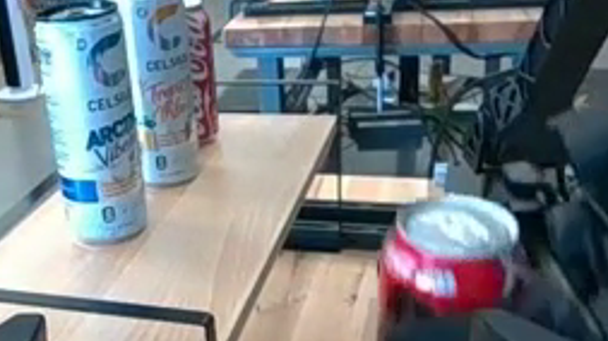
Input: Knock the slim can at pixel (80, 54) into the red Coca-Cola can at pixel (450, 248): which way does the red Coca-Cola can at pixel (450, 248) go on camera, left or right?
Output: right
Input: After rotating the image a quarter turn to the right, would the red Coca-Cola can at pixel (450, 248) sit below or above the slim can at pixel (80, 54)?
Output: below
